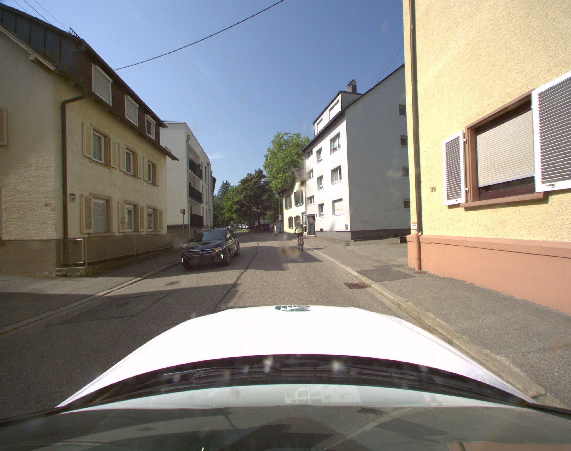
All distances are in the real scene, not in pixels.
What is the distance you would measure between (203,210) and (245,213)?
22749mm

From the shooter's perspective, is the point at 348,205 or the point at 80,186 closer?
the point at 80,186

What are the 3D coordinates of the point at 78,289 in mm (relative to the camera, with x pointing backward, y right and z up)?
(-6006, -5946, -1795)

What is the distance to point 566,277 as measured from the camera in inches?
113

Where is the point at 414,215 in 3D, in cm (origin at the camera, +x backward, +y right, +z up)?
(-635, 371, 27)

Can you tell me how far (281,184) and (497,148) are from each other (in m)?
41.3

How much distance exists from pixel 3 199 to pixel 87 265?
11.1 ft

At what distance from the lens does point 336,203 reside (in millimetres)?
19459

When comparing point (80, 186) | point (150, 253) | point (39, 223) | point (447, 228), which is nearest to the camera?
point (447, 228)

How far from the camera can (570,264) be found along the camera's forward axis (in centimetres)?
284

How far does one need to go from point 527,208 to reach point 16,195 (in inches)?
530

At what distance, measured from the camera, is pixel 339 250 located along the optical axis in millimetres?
11884

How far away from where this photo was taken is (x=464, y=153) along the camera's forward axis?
4.55 metres

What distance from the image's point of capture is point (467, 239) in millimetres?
4429

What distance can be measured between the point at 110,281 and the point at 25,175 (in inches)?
187

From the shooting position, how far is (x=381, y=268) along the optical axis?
258 inches

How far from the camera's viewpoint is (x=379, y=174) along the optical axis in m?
18.0

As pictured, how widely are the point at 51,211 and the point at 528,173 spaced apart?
12.3 metres

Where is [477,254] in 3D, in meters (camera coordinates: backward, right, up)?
(-4.22, 3.71, -0.59)

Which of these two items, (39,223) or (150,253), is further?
(150,253)

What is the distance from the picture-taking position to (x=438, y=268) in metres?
5.31

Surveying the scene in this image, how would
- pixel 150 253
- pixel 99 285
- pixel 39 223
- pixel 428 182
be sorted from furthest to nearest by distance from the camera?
pixel 150 253 > pixel 39 223 > pixel 99 285 > pixel 428 182
